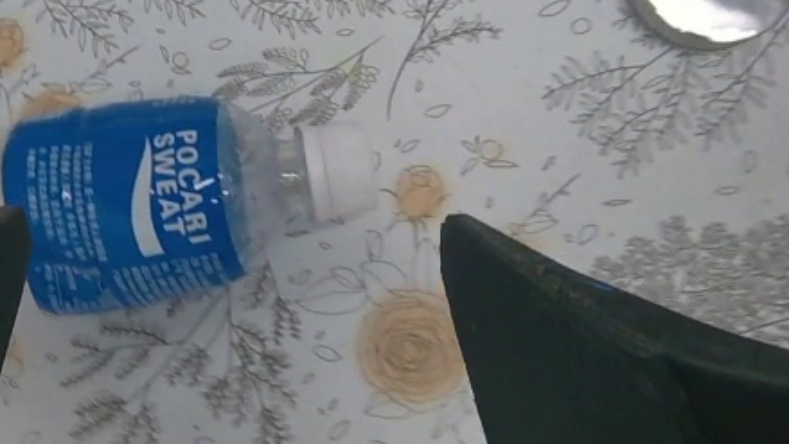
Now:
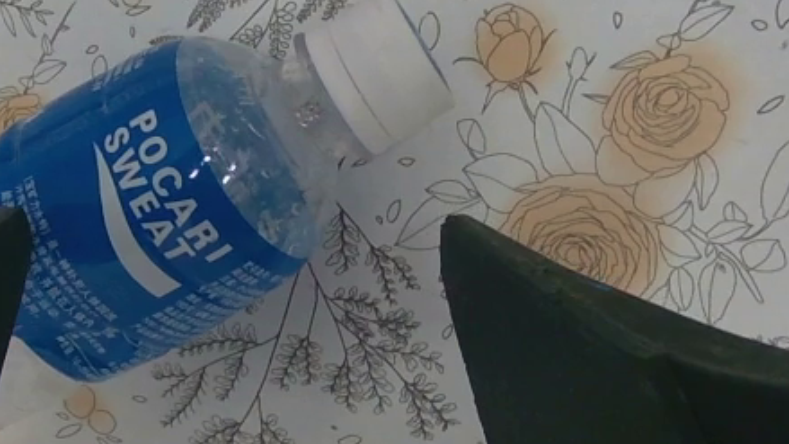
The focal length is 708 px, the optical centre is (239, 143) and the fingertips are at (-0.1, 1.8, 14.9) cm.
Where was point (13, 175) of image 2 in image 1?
[75, 137]
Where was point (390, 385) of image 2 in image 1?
[252, 406]
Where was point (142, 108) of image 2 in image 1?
[189, 127]
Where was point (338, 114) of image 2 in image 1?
[308, 186]
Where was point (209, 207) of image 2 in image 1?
[208, 205]
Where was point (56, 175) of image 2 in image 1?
[109, 147]
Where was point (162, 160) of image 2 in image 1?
[191, 164]
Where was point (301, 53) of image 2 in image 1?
[297, 138]
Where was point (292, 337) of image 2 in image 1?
[193, 345]
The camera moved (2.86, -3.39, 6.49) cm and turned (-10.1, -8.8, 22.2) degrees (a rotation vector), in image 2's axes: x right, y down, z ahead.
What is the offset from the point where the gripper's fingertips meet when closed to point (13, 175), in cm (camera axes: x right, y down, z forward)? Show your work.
Match in image 1: (75, 137)
Lens distortion: small
Corrected for the turn = (75, 137) rotated by (10.1, 8.8, -22.2) degrees = (169, 57)
Shift in x = 169 - 13 = 156 px
Pixels from centre = 169 - 239 = -70 px
Depth = (focal length * move right - pixels from centre * move ahead) / shift = (708 * 2.86 - (-70) * 6.49) / 156 = (2024.88 - (-454.3)) / 156 = 2479.18 / 156 = 15.9 cm
Right of the camera = (x - centre x) * depth / focal length = (13 - 239) * 15.9 / 708 = -5.1 cm
Down from the camera = (y - centre y) * depth / focal length = (175 - 143) * 15.9 / 708 = 0.7 cm
From the fingertips = (right, down, depth) - fingertips = (-5.1, 0.7, 15.9) - (-0.1, 1.8, 14.9) = (-5.0, -1.1, 1.0) cm
Is that point where the fingertips would close? maybe
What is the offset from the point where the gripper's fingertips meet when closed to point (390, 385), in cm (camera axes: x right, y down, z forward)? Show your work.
Match in image 1: (252, 406)
Lens distortion: small
Corrected for the turn = (252, 406) rotated by (10.1, 8.8, -22.2) degrees = (430, 235)
Shift in y = 235 - 385 = -150 px
Pixels from centre = 235 - 143 = 92 px
Depth = (focal length * move down - pixels from centre * move ahead) / shift = (708 * (-3.39) - 92 * 6.49) / (-150) = (-2400.12 - 597.08) / (-150) = -2997.2 / (-150) = 20.0 cm
Right of the camera = (x - centre x) * depth / focal length = (390 - 239) * 20.0 / 708 = 4.3 cm
Down from the camera = (y - centre y) * depth / focal length = (385 - 143) * 20.0 / 708 = 6.8 cm
From the fingertips = (right, down, depth) - fingertips = (4.3, 6.8, 20.0) - (-0.1, 1.8, 14.9) = (4.4, 5.0, 5.1) cm
Is that point where the fingertips would close? no
